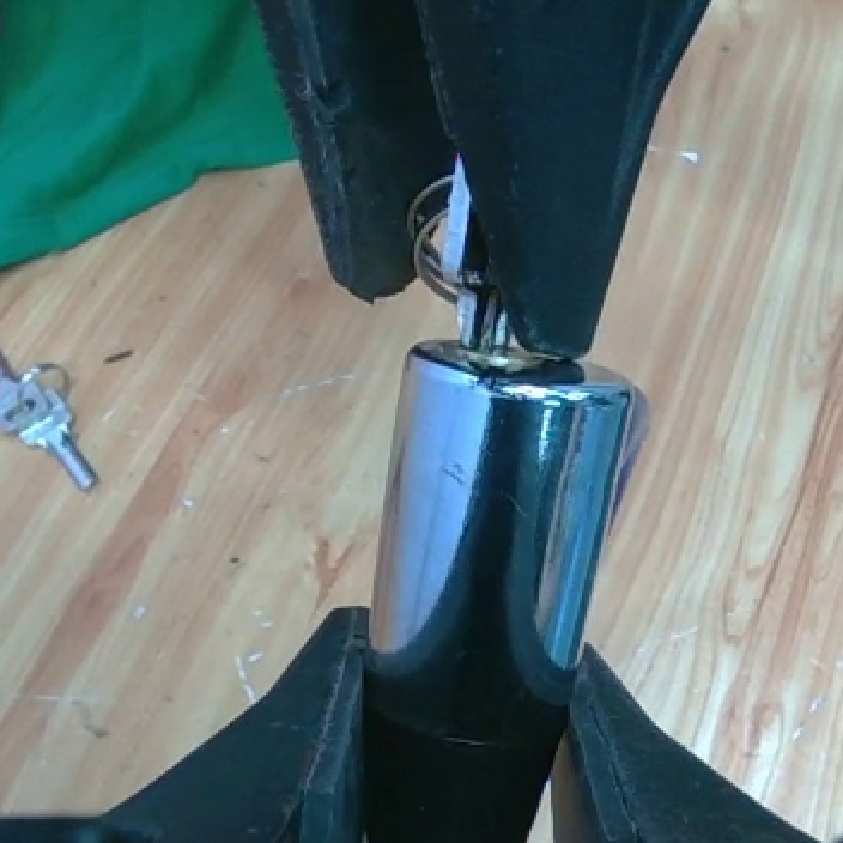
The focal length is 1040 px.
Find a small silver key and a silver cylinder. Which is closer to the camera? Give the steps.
Small silver key: pixel (27, 396), depth ≈ 35.2 cm
Silver cylinder: pixel (516, 427), depth ≈ 9.9 cm
Comparison: 9.9 < 35.2
Closer: silver cylinder
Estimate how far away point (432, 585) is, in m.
0.106
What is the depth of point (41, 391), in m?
0.354
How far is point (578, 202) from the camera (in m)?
0.102
